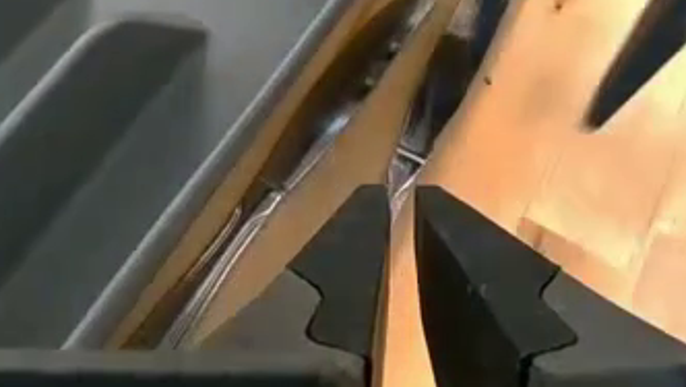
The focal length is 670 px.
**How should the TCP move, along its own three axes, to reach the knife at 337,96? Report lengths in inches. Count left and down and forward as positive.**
0.5, 1.2, 5.7

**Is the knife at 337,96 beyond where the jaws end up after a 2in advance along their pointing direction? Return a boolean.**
true

